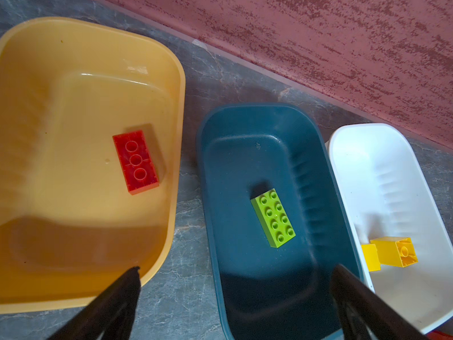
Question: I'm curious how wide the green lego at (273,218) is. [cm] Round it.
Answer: ~4 cm

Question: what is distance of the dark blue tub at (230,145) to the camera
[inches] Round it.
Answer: ~11 in

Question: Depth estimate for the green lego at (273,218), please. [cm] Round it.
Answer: ~25 cm

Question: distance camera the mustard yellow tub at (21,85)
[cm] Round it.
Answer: ~19 cm

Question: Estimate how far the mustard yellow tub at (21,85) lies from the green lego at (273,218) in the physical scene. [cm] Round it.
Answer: ~30 cm

